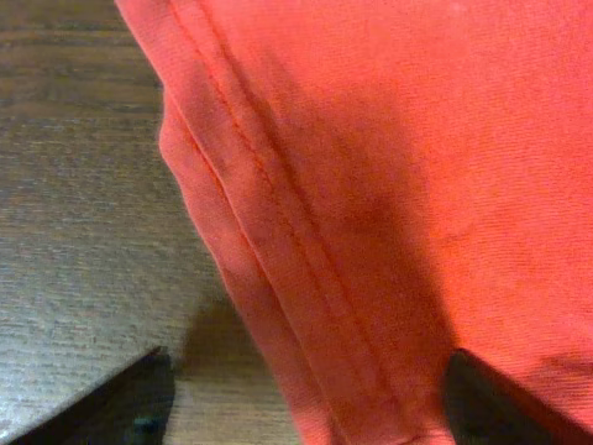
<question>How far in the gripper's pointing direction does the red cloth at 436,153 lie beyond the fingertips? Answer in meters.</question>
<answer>0.023 meters</answer>
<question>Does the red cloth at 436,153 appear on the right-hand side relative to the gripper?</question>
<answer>yes</answer>
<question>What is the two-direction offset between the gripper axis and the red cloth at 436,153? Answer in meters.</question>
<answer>0.031 meters to the right, 0.046 meters up</answer>
